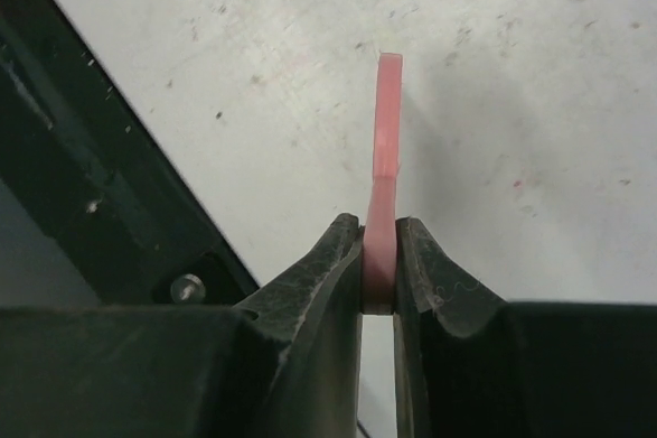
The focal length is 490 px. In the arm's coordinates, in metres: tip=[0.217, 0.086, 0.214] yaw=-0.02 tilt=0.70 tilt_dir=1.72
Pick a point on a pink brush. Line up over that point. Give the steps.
Pink brush: at (378, 269)
Going straight down, the gripper lands at: (377, 227)
Error right in the image: about 0.004 m
Error up in the image: about -0.004 m
Image right, in the arm's axes = (cos(yaw), sin(yaw)) = (cos(-0.02), sin(-0.02)) = (1.000, -0.020)
Image up, in the arm's axes = (-sin(yaw), cos(yaw)) = (0.020, 1.000)
Move = error right * image right + error up * image up = 0.004 * (1.000, -0.020) + (-0.004) * (0.020, 1.000) = (0.004, -0.004) m
Target = tip + move = (0.217, 0.086) + (0.004, -0.004) = (0.221, 0.082) m
Distance to move = sqrt(0.004^2 + (-0.004)^2) = 0.006 m
Already lined up (within 0.02 m)? 0.006 < 0.02, so yes
